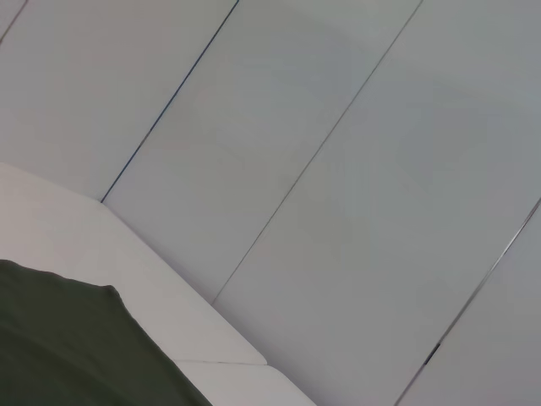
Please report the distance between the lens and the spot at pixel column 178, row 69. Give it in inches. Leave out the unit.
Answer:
46.5
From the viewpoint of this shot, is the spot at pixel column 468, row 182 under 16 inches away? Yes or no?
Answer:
no
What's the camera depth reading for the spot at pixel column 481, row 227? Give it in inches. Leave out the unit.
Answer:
34.4
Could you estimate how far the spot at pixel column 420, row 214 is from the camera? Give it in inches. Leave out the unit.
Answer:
36.4
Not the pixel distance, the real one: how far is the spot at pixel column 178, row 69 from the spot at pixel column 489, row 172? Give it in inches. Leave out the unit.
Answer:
27.4
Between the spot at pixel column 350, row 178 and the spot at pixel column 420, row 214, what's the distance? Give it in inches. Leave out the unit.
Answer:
6.0
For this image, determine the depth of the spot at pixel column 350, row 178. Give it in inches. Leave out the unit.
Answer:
39.3
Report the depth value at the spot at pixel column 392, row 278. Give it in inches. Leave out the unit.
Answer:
36.0
